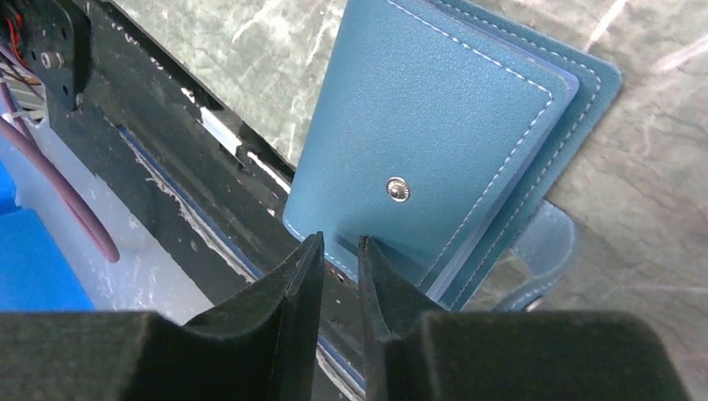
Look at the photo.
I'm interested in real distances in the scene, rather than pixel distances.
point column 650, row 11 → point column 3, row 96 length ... 44 centimeters
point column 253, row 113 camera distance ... 18 centimeters
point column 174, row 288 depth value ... 28 centimeters
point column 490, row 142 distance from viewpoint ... 10 centimeters
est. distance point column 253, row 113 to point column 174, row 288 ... 16 centimeters
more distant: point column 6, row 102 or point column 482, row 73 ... point column 6, row 102
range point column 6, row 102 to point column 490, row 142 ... 41 centimeters
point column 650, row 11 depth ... 9 centimeters
